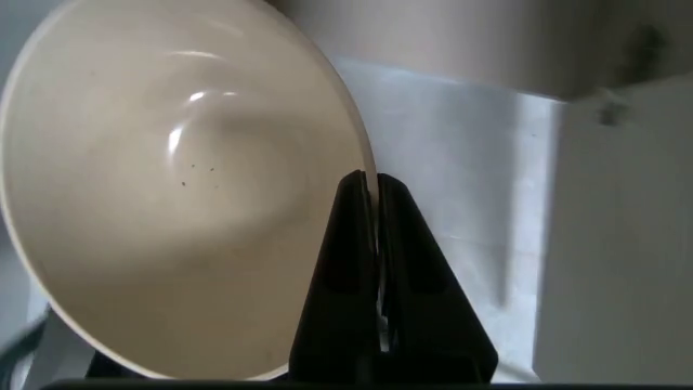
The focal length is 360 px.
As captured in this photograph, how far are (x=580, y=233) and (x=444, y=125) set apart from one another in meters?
0.27

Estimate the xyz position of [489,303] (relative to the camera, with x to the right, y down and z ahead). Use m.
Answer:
(0.269, 0.205, 0.664)

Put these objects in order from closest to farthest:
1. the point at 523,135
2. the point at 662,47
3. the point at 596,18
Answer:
the point at 662,47 < the point at 596,18 < the point at 523,135

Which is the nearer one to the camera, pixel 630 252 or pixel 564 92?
pixel 630 252

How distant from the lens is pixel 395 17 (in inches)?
19.06

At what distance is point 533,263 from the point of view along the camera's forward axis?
25.30 inches

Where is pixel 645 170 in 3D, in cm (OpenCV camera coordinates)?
(27.6, -2.1, 32.7)

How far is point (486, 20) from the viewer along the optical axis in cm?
48.0

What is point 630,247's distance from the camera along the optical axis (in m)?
0.34

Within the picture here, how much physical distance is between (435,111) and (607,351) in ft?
1.32

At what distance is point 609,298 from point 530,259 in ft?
0.90

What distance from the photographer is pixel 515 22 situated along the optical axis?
478 mm

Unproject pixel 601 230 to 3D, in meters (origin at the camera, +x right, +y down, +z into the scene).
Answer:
(0.279, 0.040, 0.387)

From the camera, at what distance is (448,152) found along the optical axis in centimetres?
61.6

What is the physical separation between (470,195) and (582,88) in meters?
0.24

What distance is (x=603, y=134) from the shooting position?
0.39 metres

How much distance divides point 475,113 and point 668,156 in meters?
0.32

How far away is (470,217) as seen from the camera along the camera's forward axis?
63.4 centimetres

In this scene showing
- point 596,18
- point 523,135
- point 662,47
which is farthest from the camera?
point 523,135

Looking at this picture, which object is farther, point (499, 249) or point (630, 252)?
point (499, 249)

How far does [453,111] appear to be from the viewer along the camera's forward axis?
60.3 centimetres

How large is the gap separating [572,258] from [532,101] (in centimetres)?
27.6

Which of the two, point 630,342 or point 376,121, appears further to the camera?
point 376,121
